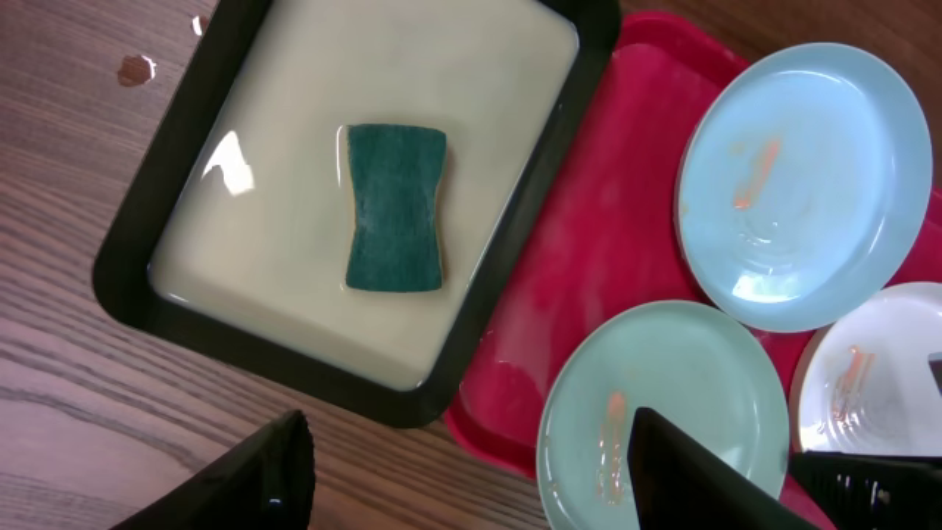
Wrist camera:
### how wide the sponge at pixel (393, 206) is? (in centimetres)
Approx. 4.4 centimeters

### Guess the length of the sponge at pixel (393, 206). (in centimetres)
Approx. 8.7 centimeters

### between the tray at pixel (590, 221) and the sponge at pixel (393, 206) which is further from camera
The tray

